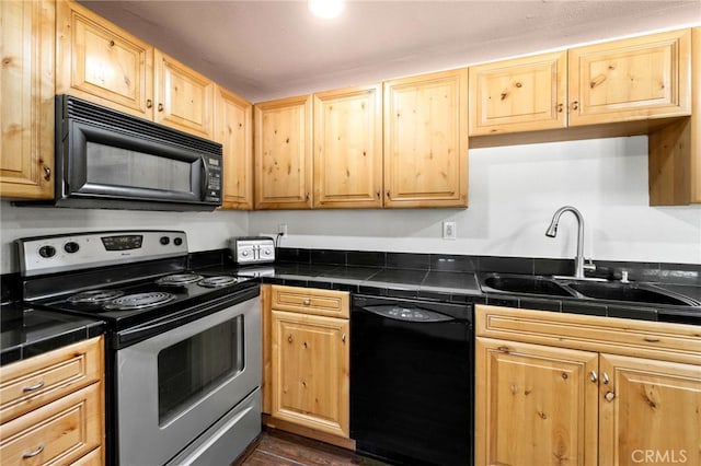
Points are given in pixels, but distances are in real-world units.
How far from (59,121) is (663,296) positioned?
276cm

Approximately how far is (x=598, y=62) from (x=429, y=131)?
85 centimetres

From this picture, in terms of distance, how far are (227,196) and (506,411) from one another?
78.4 inches

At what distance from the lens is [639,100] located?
1.44 metres

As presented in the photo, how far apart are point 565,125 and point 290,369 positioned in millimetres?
2012

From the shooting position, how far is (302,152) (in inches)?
82.6

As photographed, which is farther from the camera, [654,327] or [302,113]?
[302,113]

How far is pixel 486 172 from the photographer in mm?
1978

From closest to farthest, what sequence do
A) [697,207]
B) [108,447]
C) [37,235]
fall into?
[108,447]
[37,235]
[697,207]

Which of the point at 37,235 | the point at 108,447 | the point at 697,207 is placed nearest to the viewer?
the point at 108,447

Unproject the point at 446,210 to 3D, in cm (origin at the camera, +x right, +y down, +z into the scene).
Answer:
(66, -15, 206)

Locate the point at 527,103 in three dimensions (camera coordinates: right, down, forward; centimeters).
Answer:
(95, -69, 161)

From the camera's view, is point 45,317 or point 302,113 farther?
point 302,113

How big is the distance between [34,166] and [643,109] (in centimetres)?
262

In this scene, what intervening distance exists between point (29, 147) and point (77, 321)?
0.67 metres

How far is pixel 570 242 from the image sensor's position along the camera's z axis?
5.96 feet

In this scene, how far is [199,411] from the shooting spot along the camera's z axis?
4.49ft

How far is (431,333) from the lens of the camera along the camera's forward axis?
146cm

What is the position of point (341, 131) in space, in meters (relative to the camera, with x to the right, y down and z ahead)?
(-0.06, -0.67, 2.00)

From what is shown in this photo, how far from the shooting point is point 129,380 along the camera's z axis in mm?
1086

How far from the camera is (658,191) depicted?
161 cm

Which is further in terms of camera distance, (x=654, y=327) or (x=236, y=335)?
(x=236, y=335)

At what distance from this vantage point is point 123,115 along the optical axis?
1310 millimetres
